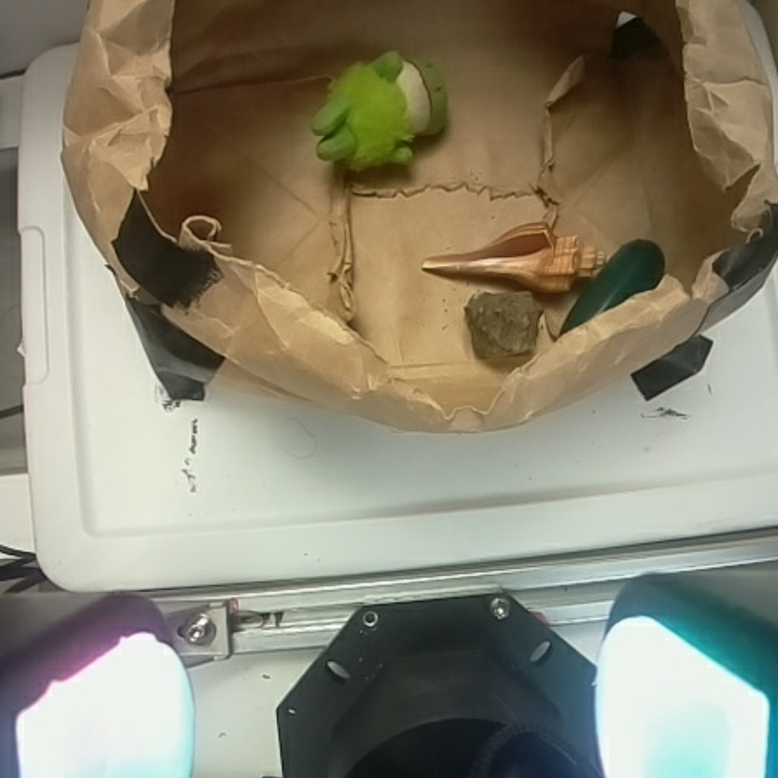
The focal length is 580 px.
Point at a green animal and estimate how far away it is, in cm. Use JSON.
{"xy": [387, 103], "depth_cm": 26.1}
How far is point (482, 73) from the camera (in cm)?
28.8
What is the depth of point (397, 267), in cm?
28.5
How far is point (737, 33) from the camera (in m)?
0.180
